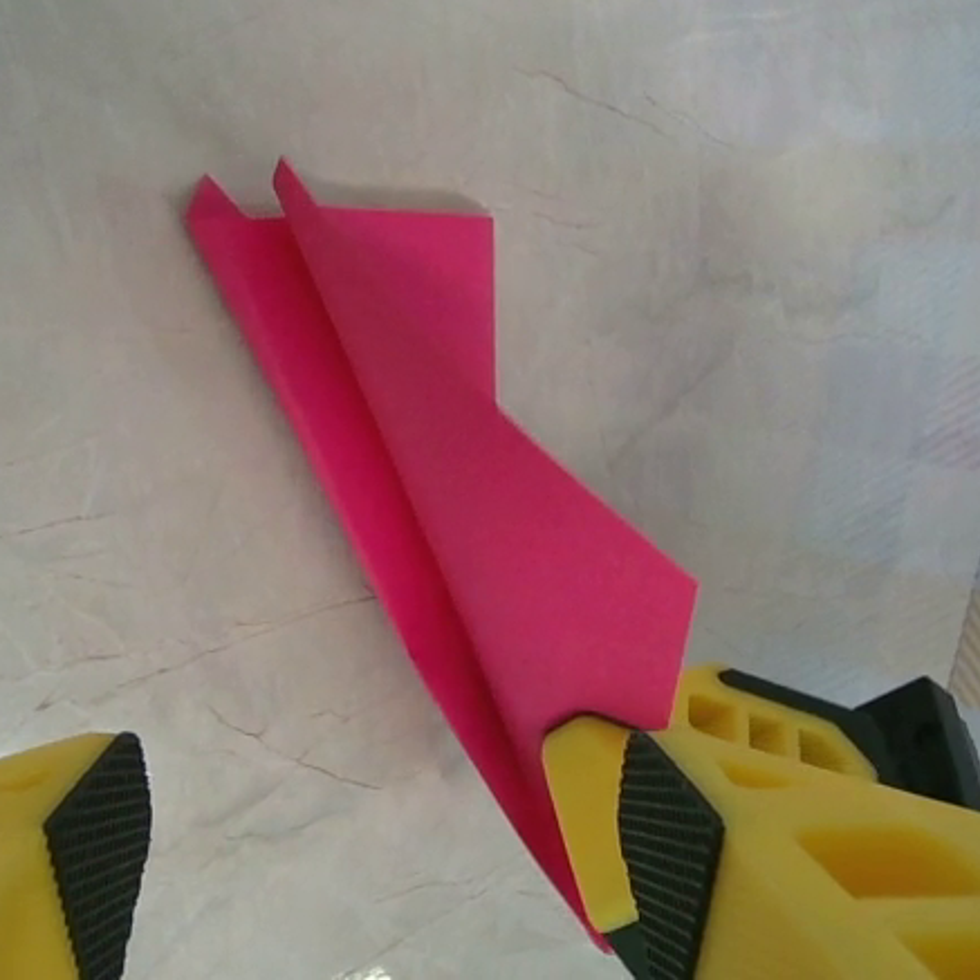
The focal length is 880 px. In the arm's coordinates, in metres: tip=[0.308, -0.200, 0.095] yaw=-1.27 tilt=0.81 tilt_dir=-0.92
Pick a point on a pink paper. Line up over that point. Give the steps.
Pink paper: at (534, 611)
Going straight down, the gripper lands at: (54, 589)
Offset right in the picture ≈ 0.074 m
Offset up in the picture ≈ -0.014 m
Picture right, in the arm's axes = (cos(yaw), sin(yaw)) = (cos(-1.27), sin(-1.27)) = (0.296, -0.955)
Picture up, in the arm's axes = (-sin(yaw), cos(yaw)) = (0.955, 0.296)
Move = offset right × picture right + offset up × picture up = 0.074 × (0.296, -0.955) + (-0.014) × (0.955, 0.296) = (0.009, -0.075) m
New position = tip + move = (0.308, -0.200) + (0.009, -0.075) = (0.317, -0.275) m
Length of the move = √(0.009² + (-0.075)²) = 0.076 m
Lined up to begin with (within 0.02 m)? 0.076 ≥ 0.02, so no
